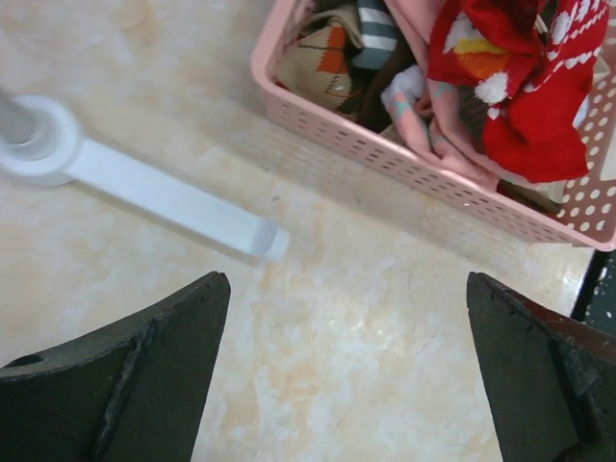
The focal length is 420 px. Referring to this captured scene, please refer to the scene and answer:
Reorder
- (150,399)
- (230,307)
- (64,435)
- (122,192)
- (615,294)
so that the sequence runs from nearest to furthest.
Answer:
(64,435), (150,399), (122,192), (230,307), (615,294)

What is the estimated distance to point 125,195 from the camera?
1.011 feet

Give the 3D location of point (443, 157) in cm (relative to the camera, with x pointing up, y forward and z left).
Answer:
(4.9, 26.9, -9.0)

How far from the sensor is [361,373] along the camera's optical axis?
342mm

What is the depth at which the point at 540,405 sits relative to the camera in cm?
8.9

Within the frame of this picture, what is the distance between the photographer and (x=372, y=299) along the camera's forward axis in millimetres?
347

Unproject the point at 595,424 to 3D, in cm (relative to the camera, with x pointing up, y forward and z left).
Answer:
(-3.4, 6.8, -5.1)

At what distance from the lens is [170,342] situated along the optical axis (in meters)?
0.105

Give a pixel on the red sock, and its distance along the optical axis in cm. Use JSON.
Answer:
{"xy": [528, 87], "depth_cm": 22.9}

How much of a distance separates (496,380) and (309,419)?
0.820 ft

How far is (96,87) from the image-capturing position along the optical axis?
1.092ft

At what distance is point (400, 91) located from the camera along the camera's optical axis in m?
0.275

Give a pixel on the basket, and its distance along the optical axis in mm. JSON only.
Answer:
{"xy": [470, 183], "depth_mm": 276}

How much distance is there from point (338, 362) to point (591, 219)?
0.235m

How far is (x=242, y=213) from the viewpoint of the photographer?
31.8cm

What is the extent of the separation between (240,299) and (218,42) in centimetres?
21.0

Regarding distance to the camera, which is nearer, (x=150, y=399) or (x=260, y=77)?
(x=150, y=399)

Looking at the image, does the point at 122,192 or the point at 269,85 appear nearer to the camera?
the point at 269,85

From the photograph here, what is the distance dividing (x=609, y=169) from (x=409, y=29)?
202 millimetres
